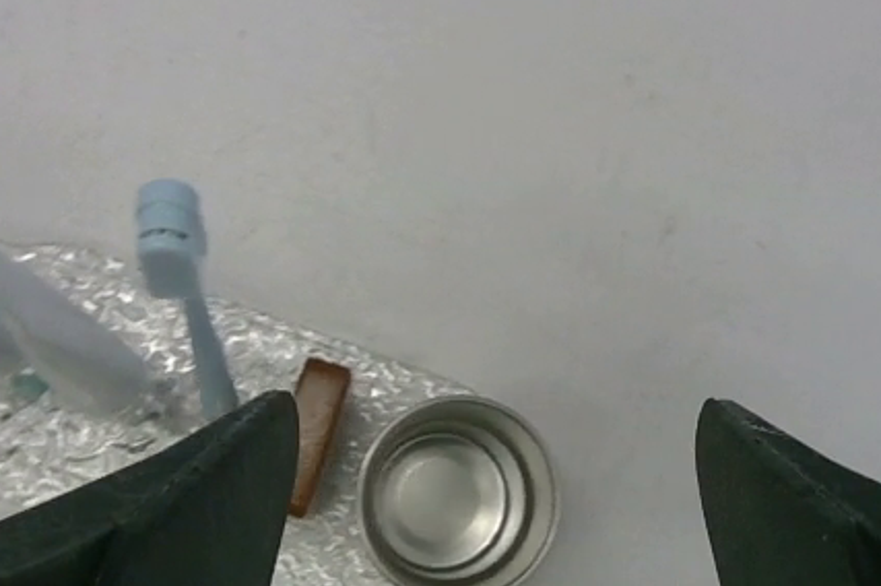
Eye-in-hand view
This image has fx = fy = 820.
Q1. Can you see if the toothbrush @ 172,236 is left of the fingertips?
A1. Yep.

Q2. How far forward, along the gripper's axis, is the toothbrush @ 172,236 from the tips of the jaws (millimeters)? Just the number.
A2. 63

